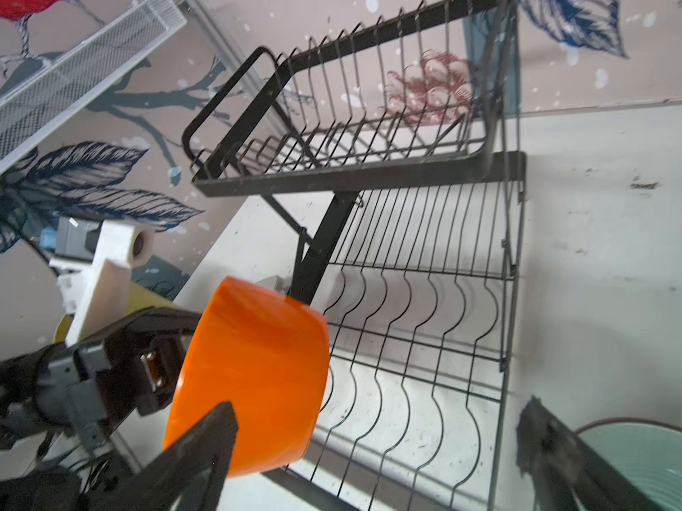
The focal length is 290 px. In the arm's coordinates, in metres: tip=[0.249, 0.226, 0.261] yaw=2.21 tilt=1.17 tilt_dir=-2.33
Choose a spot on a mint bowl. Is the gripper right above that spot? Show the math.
Mint bowl: pixel (678, 468)
Where the gripper would land: (470, 464)
Offset right in the picture ≈ 0.117 m
Offset up in the picture ≈ -0.011 m
Picture right, in the arm's axes = (cos(yaw), sin(yaw)) = (cos(2.21), sin(2.21)) = (-0.597, 0.803)
Picture up, in the arm's axes = (-sin(yaw), cos(yaw)) = (-0.803, -0.597)
Move = offset right * picture right + offset up * picture up = 0.117 * (-0.597, 0.803) + (-0.011) * (-0.803, -0.597) = (-0.061, 0.101) m
New position = tip + move = (0.249, 0.226) + (-0.061, 0.101) = (0.188, 0.327) m
Length of the move = sqrt((-0.061)^2 + 0.101^2) = 0.118 m
Lined up (within 0.02 m)? 0.118 >= 0.02, so no
